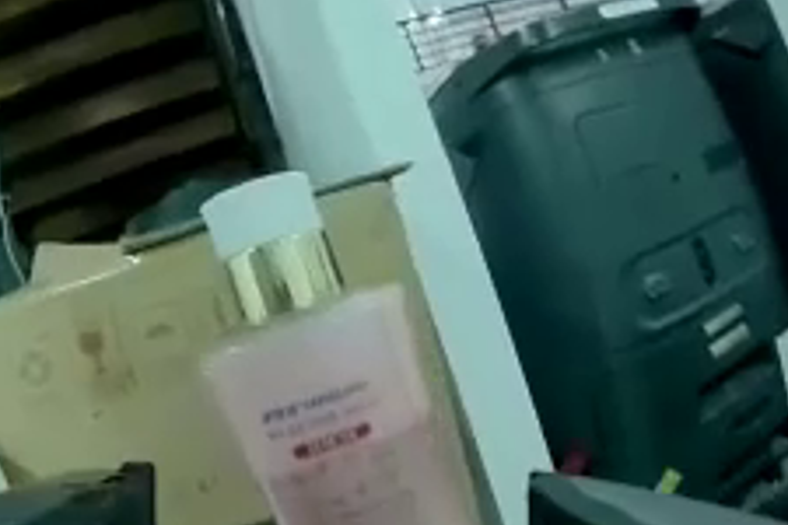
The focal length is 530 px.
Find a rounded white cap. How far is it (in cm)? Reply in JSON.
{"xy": [267, 211], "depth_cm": 16.3}
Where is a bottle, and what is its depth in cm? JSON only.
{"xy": [320, 390], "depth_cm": 15.1}
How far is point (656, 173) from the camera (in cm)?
82.8
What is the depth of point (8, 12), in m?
1.630
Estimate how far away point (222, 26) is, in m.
2.017
